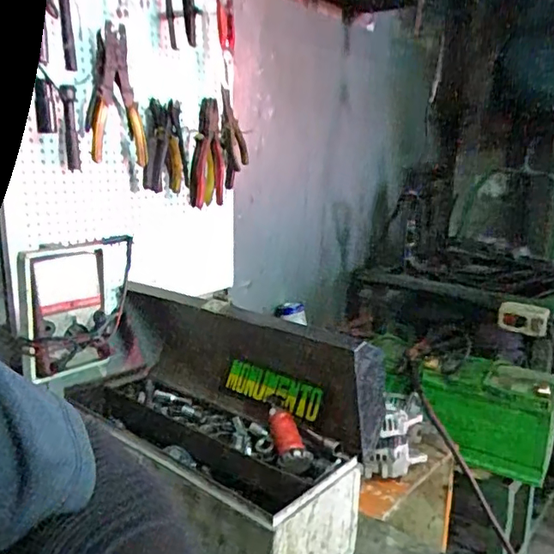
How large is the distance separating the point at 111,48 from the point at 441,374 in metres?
0.975

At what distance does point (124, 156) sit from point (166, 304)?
0.919ft

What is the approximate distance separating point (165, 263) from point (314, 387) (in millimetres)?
389

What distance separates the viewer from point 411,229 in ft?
5.115

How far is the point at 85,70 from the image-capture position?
85.9 cm

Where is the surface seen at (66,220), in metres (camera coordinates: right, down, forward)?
(-0.342, -0.091, 0.891)

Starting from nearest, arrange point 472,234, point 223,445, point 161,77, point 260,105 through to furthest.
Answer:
point 223,445
point 161,77
point 260,105
point 472,234

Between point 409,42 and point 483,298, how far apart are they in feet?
2.201

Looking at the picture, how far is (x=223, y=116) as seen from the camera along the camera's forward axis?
1.096 meters

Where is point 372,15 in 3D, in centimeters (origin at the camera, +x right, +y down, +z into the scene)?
(21.9, -60.0, 125.4)

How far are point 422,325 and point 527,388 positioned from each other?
37.0cm

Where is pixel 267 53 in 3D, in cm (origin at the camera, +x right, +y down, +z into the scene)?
(-2.0, -48.5, 119.0)

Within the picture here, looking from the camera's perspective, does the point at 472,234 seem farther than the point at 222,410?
Yes

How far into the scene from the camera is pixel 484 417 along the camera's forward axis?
4.082 feet

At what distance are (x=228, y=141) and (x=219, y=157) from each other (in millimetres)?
59

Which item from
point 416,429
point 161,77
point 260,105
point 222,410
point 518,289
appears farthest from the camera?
point 518,289

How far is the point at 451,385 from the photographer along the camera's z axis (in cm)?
127.7

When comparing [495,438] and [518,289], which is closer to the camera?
[495,438]

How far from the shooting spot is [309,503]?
0.655 metres

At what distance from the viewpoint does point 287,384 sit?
0.867 metres

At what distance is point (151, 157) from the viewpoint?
96.3 centimetres

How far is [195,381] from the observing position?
0.999m
